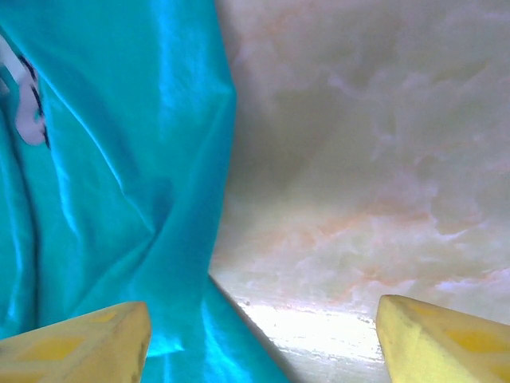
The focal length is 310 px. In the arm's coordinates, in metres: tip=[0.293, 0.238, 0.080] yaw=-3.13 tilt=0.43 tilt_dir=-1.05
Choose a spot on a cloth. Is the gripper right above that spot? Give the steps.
Cloth: at (110, 211)
Going straight down, the gripper lands at: (290, 255)
Gap right in the picture ~ -0.098 m
Gap up in the picture ~ 0.023 m
Picture right, in the arm's axes = (cos(yaw), sin(yaw)) = (cos(-3.13), sin(-3.13)) = (-1.000, -0.012)
Picture up, in the arm's axes = (-sin(yaw), cos(yaw)) = (0.012, -1.000)
Move = gap right * picture right + gap up * picture up = -0.098 * (-1.000, -0.012) + 0.023 * (0.012, -1.000) = (0.098, -0.022) m
New position = tip + move = (0.293, 0.238) + (0.098, -0.022) = (0.391, 0.216) m
Length of the move = sqrt(0.098**2 + (-0.022)**2) = 0.100 m
Lined up (within 0.02 m)? 0.100 >= 0.02, so no
